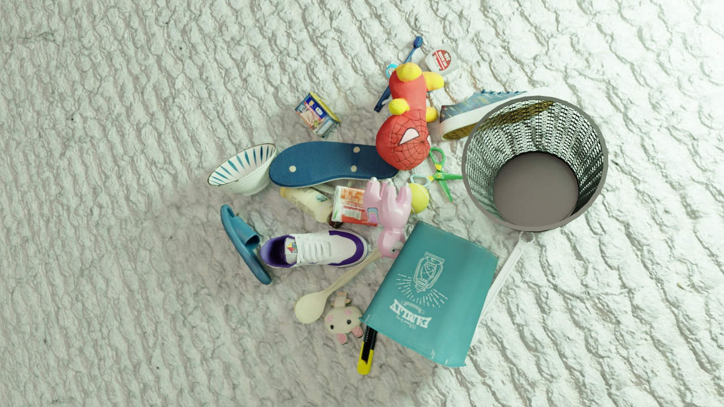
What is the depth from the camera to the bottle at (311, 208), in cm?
117.6
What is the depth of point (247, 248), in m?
1.180
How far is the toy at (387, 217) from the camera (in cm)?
105.2
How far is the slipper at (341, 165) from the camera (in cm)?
116.0
